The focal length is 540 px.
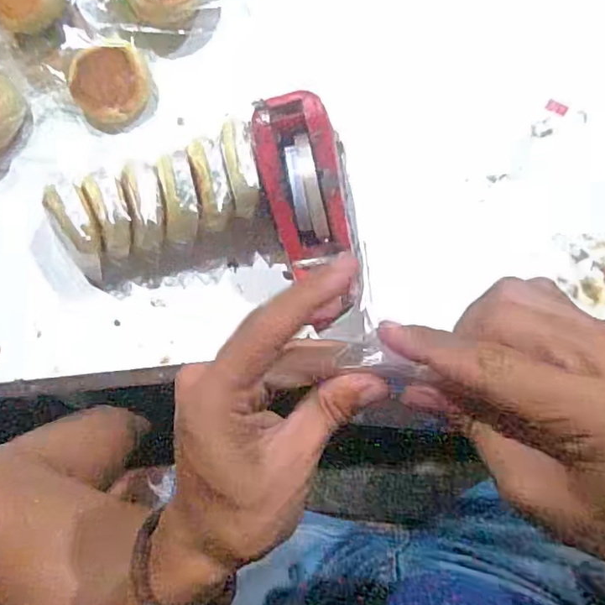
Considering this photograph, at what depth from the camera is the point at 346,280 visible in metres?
0.22

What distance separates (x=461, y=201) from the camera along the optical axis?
0.59 meters

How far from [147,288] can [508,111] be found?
0.42 metres

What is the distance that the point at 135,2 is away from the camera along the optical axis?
540 millimetres

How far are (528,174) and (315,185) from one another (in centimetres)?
23.2

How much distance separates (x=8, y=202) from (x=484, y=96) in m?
0.54

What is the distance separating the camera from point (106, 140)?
0.58 m

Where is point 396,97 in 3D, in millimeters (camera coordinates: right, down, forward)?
(97, -223, 601)

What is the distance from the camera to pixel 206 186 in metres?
0.51

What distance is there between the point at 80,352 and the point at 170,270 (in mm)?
141

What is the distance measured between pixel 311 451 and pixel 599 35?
1.811ft

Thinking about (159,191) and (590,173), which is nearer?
(159,191)

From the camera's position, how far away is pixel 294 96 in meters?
0.49

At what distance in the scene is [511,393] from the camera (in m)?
0.21

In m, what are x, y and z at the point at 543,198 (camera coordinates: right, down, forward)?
(0.231, -0.106, 0.582)

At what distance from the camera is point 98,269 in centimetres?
56.0

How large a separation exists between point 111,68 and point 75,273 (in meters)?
0.23

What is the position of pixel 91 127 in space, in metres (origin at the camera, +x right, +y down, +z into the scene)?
(-0.241, -0.199, 0.574)

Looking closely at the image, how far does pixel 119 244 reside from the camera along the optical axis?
0.54 metres

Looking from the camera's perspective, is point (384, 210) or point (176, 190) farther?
point (384, 210)

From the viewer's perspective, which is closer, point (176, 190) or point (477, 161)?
point (176, 190)
